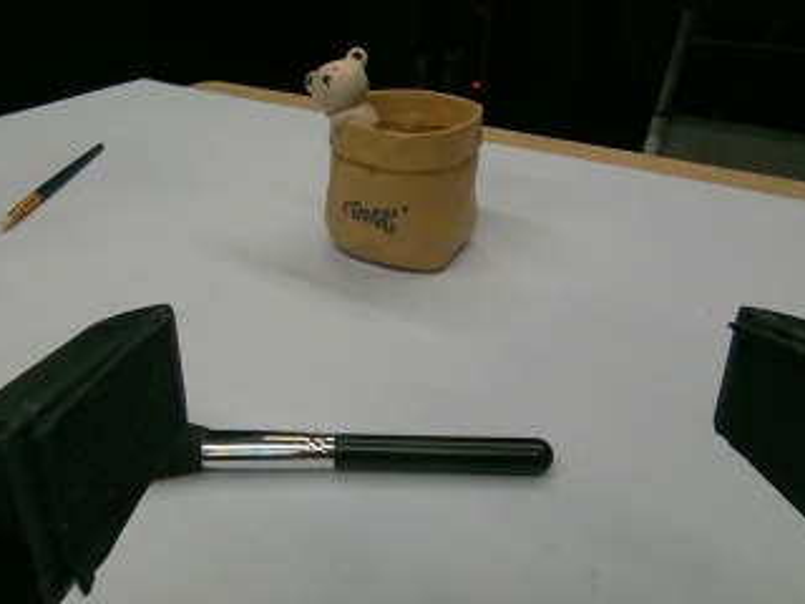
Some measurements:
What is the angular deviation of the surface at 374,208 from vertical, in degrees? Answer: 2
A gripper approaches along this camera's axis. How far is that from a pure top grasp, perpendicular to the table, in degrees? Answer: 55
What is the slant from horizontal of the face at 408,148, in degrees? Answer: 88
